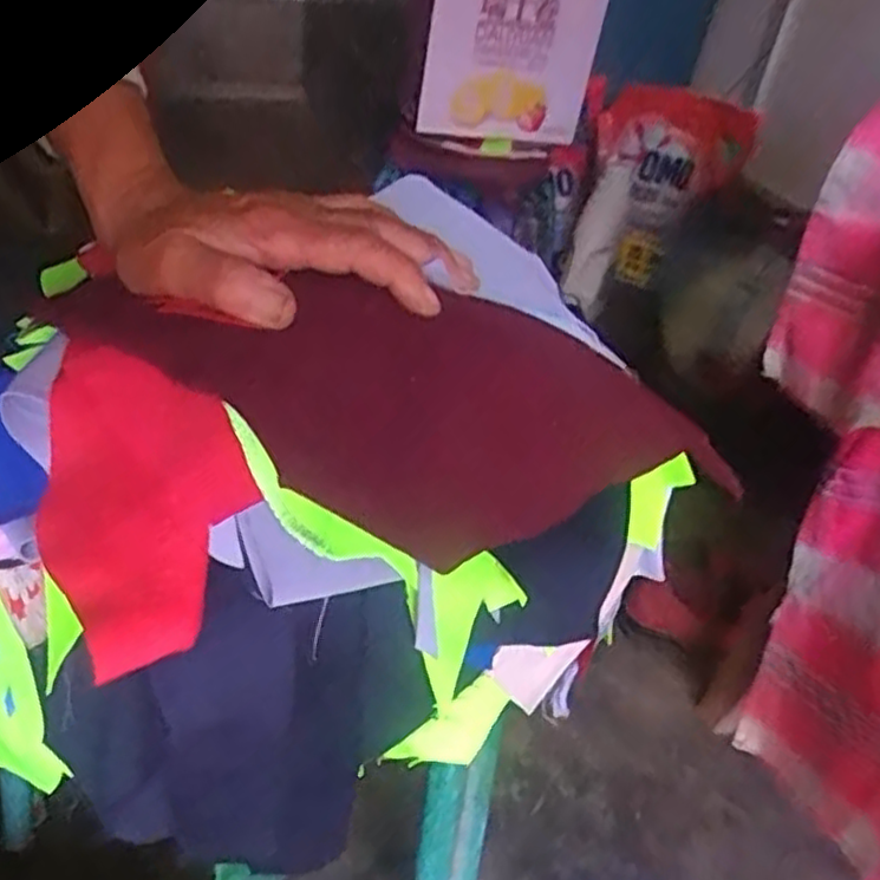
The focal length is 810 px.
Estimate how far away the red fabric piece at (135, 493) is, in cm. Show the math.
Endpoints: (139, 357), (105, 684)
Physical span ≈ 12.3 cm
Span in the image = √((139 - 105)² + (684 - 357)²) = 329 px
Depth = focal length · physical span / span in the image = 810 · 12.3 / 329 = 30.3 cm
